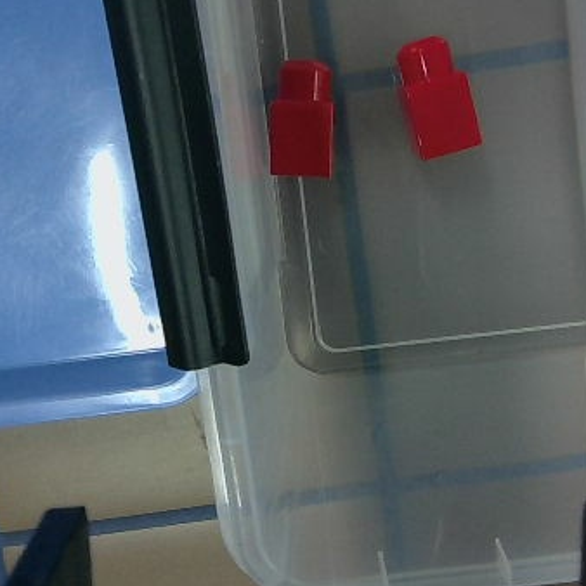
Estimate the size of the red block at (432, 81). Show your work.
Actual size ≈ 5.8 cm
Endpoints: (421, 39), (451, 153)
Size in the image = sqrt((451 - 421)^2 + (153 - 39)^2) = 118 px
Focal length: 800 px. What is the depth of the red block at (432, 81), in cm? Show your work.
Depth = focal length * actual size / size in the image = 800 * 5.8 / 118 = 39.3 cm
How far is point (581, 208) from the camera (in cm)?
43.7
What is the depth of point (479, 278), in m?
0.445
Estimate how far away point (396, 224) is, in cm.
44.0
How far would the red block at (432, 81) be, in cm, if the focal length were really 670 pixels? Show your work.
Depth = focal length * actual size / size in the image = 670 * 5.8 / 118 = 32.9 cm
